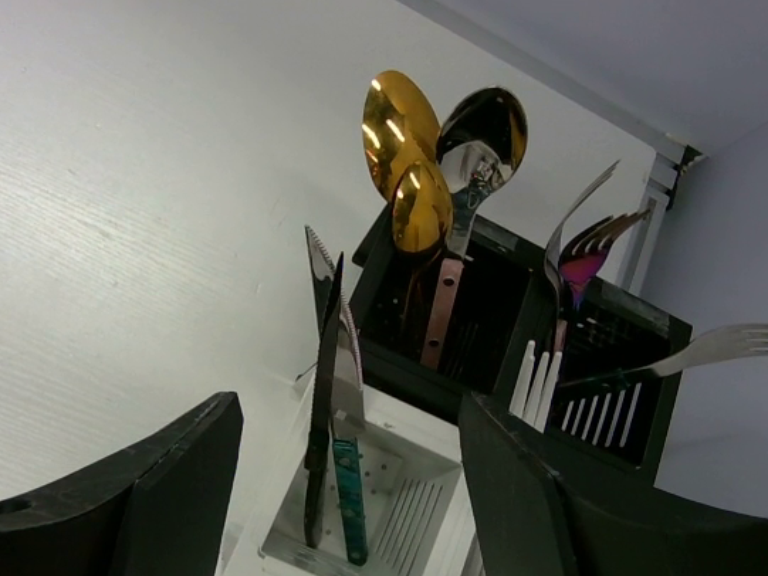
In the approach direction, what's the distance between the fingertips and the fork seen at (731,342) (millimetres)? Just the number.
99

Left of the end effector or right of it, where's the fork seen at (731,342)?
right

